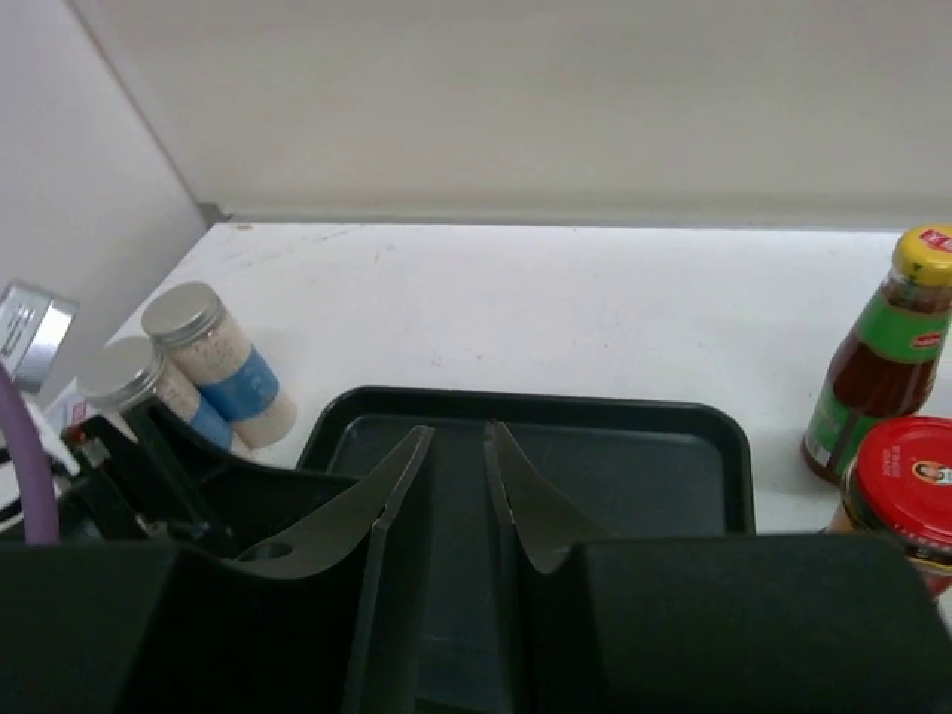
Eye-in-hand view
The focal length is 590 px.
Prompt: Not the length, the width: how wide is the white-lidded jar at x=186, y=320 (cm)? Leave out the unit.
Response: 5.4

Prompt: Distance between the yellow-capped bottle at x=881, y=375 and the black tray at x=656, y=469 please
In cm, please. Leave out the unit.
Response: 16.2

